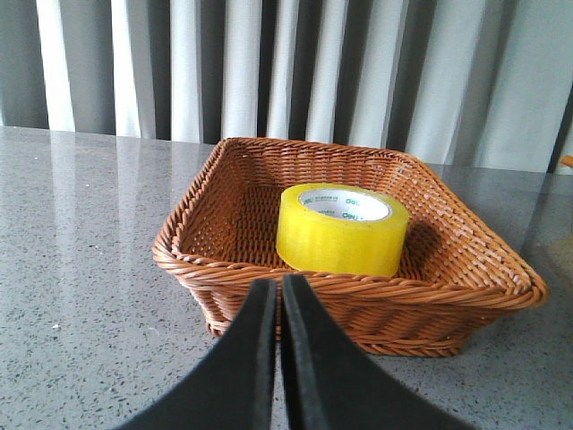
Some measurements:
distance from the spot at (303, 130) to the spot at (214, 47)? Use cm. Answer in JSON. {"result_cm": 20.8}
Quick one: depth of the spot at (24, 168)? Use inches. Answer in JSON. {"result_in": 22.4}
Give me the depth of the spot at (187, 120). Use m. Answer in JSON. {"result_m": 0.762}
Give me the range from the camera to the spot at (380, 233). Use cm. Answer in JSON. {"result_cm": 33.0}
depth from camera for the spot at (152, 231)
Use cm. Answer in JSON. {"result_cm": 43.0}
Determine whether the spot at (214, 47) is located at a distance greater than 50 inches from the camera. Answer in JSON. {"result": false}
